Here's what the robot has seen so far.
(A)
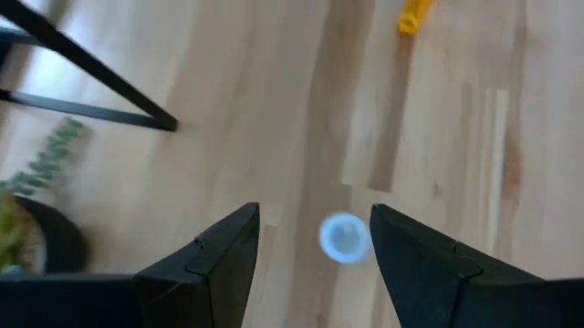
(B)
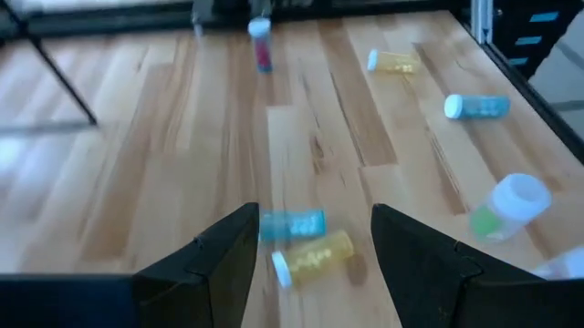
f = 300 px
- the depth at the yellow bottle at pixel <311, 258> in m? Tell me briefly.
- 0.243 m, roughly.
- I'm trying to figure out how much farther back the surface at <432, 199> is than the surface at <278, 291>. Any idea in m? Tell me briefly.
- Close to 0.045 m.
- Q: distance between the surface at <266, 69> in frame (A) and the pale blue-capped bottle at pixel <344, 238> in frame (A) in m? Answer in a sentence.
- They're about 0.169 m apart.
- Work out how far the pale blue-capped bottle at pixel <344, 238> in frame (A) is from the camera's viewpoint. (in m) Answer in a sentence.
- The camera is 0.244 m from the pale blue-capped bottle at pixel <344, 238> in frame (A).
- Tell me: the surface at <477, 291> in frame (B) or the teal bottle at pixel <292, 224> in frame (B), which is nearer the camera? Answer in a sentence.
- Pretty sure it's the surface at <477, 291> in frame (B).
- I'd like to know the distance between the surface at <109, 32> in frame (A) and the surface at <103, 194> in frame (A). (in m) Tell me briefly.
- Estimated: 0.168 m.
